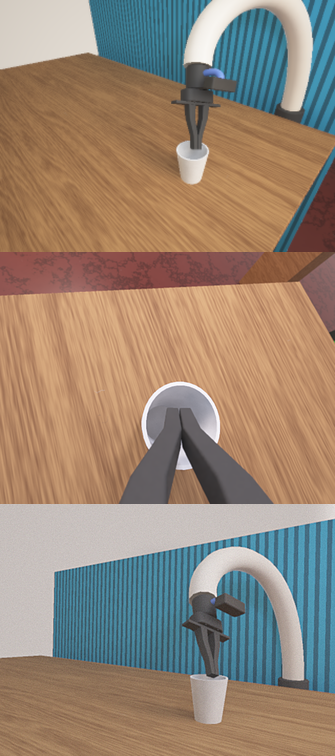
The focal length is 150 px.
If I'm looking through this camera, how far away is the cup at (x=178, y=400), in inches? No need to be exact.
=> 7 in
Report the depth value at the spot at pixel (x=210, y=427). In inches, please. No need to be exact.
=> 6 in
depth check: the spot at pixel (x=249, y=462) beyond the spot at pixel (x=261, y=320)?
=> No
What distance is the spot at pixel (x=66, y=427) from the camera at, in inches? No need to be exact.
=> 7 in
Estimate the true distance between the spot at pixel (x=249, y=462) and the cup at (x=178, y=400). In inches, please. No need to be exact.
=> 6 in
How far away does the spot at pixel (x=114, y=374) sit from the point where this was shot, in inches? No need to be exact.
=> 8 in
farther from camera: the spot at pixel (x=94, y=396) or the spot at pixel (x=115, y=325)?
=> The spot at pixel (x=115, y=325)
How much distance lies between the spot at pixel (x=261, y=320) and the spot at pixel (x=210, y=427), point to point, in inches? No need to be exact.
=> 11 in
